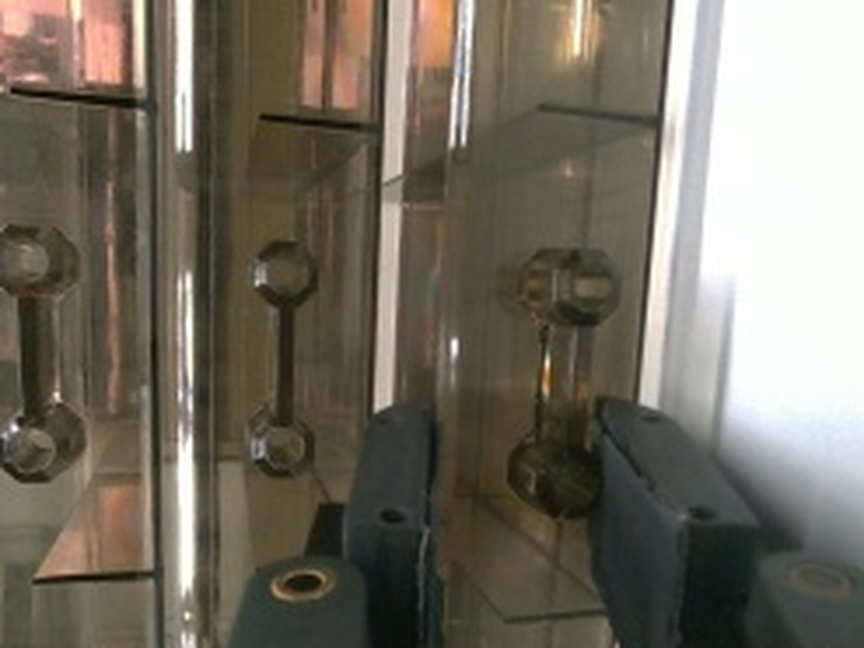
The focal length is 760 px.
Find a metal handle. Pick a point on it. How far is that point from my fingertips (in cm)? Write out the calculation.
Where the fingertips would meet: pixel (499, 471), depth ≈ 11.4 cm
Metal handle: pixel (29, 253), depth ≈ 9.7 cm
Forward = object depth - fingertip depth = 9.7 - 11.4 = -1.7 cm
Right of the fingertips ≈ -6.1 cm
Down from the fingertips ≈ -2.9 cm
Distance = √(forward² + right² + down²) = √((-1.7)² + (-6.1)² + (-2.9)²) = 7.0 cm
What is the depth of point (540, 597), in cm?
9.7
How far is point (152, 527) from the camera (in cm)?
10.3
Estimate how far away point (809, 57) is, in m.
0.084
